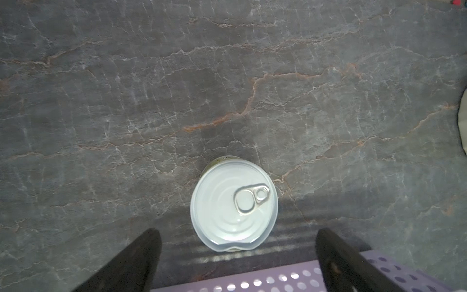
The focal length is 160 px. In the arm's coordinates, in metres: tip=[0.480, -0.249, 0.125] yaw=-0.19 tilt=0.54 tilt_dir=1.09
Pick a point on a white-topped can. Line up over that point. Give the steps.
White-topped can: pixel (234, 198)
Going straight down, the gripper lands at: (226, 210)
Error right in the image ≈ 0.006 m
Error up in the image ≈ 0.009 m
Image right, in the arm's axes = (cos(yaw), sin(yaw)) = (cos(-0.19), sin(-0.19)) = (0.982, -0.189)
Image up, in the arm's axes = (-sin(yaw), cos(yaw)) = (0.189, 0.982)
Move = error right × image right + error up × image up = 0.006 × (0.982, -0.189) + 0.009 × (0.189, 0.982) = (0.008, 0.008) m
New position = tip + move = (0.480, -0.249) + (0.008, 0.008) = (0.488, -0.241) m
Length of the move = √(0.008² + 0.008²) = 0.011 m
Lined up to begin with (within 0.02 m)? 0.011 < 0.02, so yes
